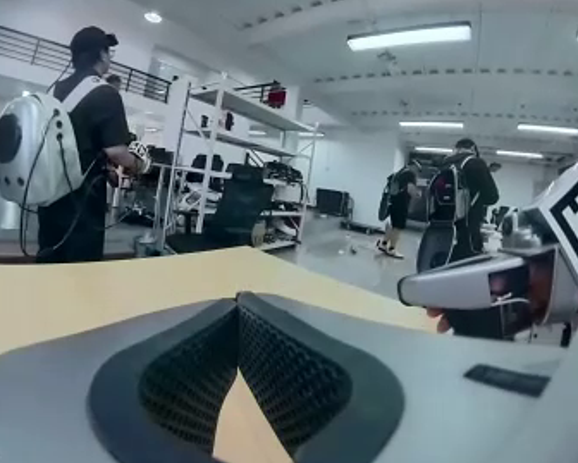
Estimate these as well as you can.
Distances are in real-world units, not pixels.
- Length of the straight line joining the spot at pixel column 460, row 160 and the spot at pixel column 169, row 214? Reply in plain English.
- It's about 2.68 m.
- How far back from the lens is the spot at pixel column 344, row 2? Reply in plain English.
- 1.86 m.
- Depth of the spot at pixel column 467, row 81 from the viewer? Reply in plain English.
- That's 3.09 m.
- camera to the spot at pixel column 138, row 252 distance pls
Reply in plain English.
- Around 2.21 m.
